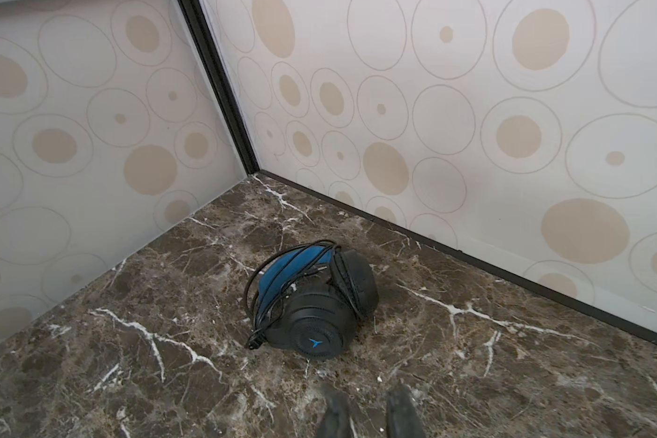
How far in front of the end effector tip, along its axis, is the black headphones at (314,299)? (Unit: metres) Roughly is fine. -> 0.26
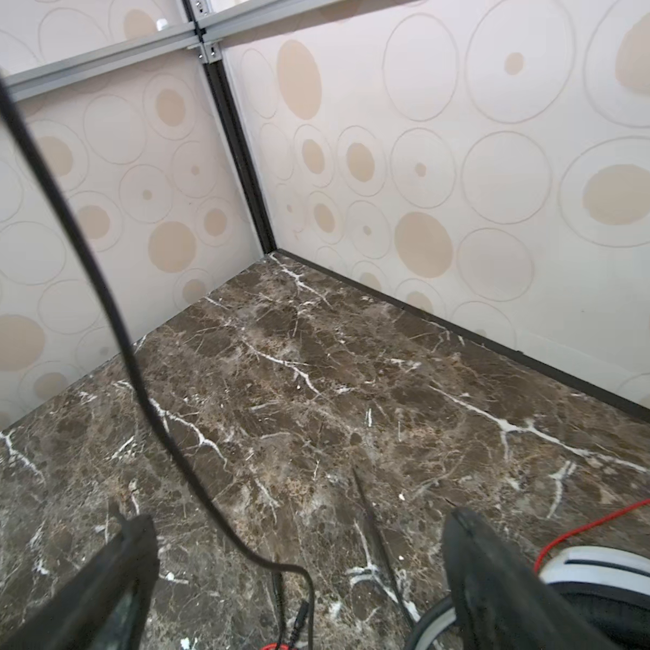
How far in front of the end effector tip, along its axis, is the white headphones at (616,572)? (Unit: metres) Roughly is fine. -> 0.08
